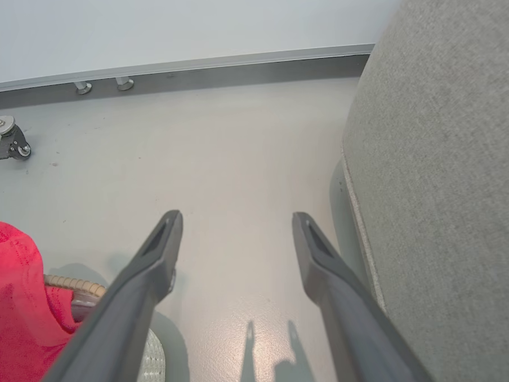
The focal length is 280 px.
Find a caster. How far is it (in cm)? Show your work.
Position in the image: (15, 148)
Opposite edges: (12, 126), (12, 158)
Size in the image = 158 - 126 = 32 px
True size: about 6.0 cm
Depth = focal length * true size / size in the image = 280 * 6.0 / 32 = 52.5 cm
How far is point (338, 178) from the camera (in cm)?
44.2
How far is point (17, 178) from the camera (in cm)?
53.1
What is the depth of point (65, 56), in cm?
51.7
